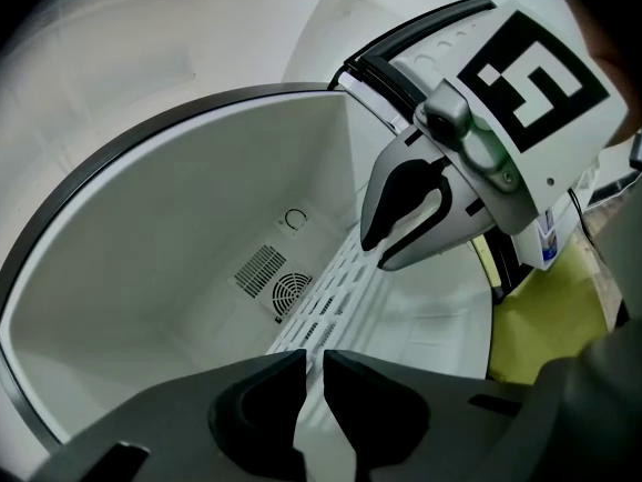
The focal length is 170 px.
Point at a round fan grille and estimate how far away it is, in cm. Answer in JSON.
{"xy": [291, 287], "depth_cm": 28.0}
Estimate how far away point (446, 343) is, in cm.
23.7
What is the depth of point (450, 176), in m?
0.09
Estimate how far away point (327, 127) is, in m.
0.19
